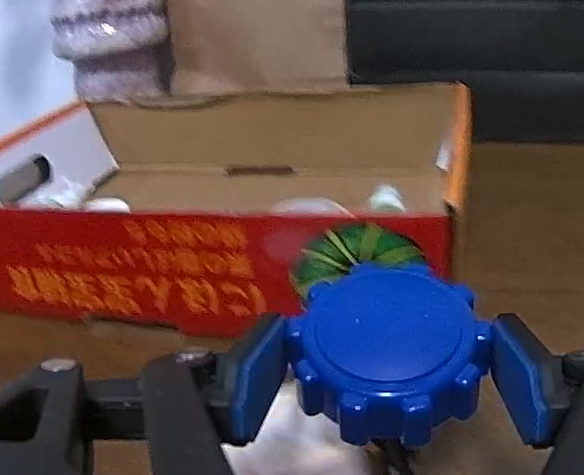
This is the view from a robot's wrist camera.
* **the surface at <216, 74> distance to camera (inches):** 25.0
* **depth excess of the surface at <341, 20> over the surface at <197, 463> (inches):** 19.6
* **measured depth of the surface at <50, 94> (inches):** 31.4
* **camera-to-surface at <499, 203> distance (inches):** 16.0
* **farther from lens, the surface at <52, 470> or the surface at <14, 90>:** surface at <14, 90>
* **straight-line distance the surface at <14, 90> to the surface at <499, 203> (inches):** 28.0
